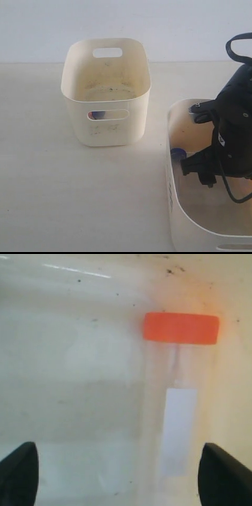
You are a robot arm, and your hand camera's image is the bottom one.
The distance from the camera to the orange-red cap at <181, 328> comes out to 0.130 m.
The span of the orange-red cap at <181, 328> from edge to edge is 0.013 m.
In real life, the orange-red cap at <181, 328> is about 0.035 m long.
